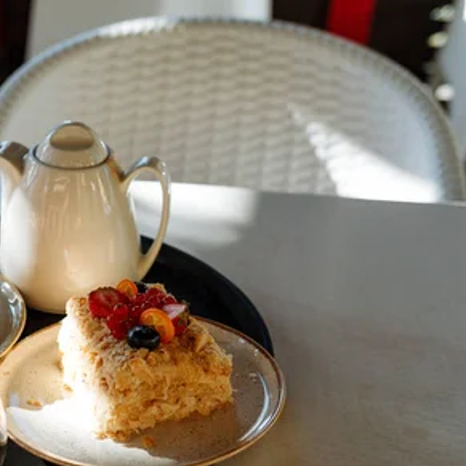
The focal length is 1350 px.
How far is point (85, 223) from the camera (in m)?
1.079
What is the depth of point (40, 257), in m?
1.097
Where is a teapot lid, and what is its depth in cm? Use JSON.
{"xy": [72, 148], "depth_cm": 107.2}
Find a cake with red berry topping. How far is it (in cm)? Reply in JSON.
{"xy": [141, 359], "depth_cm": 96.3}
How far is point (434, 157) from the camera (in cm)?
136.1
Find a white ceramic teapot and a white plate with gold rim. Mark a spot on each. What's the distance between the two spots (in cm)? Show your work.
White ceramic teapot: pixel (71, 216), depth ≈ 107.5 cm
White plate with gold rim: pixel (152, 447), depth ≈ 95.6 cm
Difference across the image ≈ 18.1 cm
Depth difference = 107.5 − 95.6 = 11.9 cm
Straight-line distance = √(difference across the image² + depth difference²) = √(18.1² + 11.9²) = 21.7 cm
